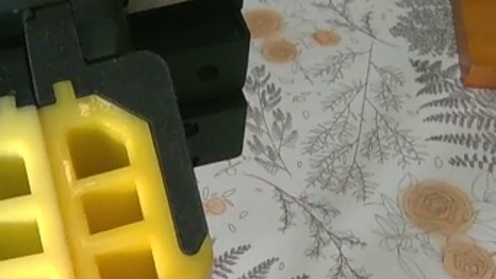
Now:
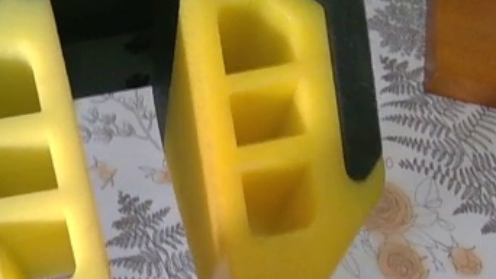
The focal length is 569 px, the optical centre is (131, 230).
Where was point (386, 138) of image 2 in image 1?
[430, 139]
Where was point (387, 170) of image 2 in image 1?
[435, 171]
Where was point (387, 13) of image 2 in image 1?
[411, 18]
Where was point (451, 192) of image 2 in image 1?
out of view
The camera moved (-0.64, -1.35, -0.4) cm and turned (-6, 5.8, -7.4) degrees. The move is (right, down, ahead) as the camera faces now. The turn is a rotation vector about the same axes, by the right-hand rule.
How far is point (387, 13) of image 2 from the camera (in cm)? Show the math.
Match in image 1: (411, 18)
Lens distortion: small
Without the rotation = (411, 18) rotated by (6, -5.8, 7.4) degrees = (381, -6)
Disparity in y = -6 - 13 = -19 px
Pixels from centre = -6 - 230 = -236 px
Depth = (focal length · move down - pixels from centre · move ahead) / disparity = (569 · (-1.35) - (-236) · (-0.4)) / (-19) = (-768.15 - 94.4) / (-19) = -862.55 / (-19) = 45.4 cm
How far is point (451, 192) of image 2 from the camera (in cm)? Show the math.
Match in image 1: out of view, so can't triangulate
Depth ≈ 35.8 cm
